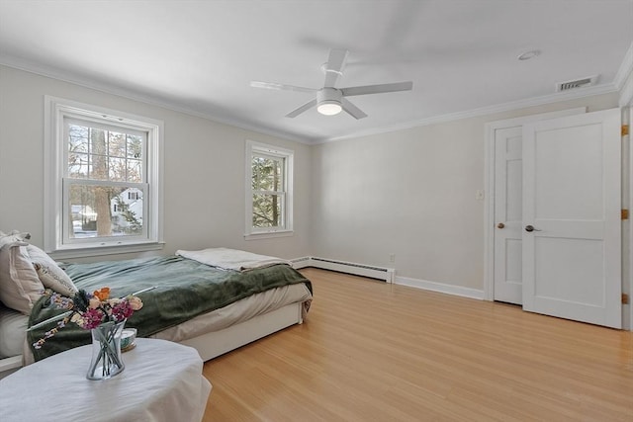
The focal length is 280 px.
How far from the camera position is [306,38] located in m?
2.18

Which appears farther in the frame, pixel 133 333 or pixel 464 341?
pixel 464 341

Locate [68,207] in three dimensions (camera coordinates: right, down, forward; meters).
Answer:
(-2.50, -0.04, 2.87)

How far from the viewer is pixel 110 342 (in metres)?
1.13

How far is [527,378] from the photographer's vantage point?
1958 millimetres

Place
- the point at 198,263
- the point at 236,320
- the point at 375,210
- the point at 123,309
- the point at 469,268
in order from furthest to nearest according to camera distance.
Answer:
the point at 375,210 > the point at 469,268 > the point at 198,263 > the point at 236,320 > the point at 123,309

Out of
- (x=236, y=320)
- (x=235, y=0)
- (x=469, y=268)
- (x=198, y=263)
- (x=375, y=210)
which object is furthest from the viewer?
(x=375, y=210)

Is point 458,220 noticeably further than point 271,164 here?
No

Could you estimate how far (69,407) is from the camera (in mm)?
919

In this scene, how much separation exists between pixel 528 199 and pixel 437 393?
8.37ft

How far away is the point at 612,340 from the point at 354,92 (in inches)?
125

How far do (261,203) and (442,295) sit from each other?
10.2 feet

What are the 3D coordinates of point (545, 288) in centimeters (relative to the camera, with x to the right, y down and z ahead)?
(252, 85, 314)

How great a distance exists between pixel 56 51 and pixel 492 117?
458 cm

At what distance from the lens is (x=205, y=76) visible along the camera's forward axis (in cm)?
283

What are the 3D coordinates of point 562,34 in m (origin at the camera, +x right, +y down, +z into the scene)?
(1.83, -1.32, 2.12)

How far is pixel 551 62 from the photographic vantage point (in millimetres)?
2533

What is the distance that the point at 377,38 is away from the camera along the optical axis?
2162mm

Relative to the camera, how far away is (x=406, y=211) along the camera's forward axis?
438cm

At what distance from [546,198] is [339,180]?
2.96 meters

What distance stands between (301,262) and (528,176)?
12.2 ft

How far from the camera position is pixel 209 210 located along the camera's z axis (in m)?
3.97

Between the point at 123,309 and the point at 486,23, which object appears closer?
the point at 123,309
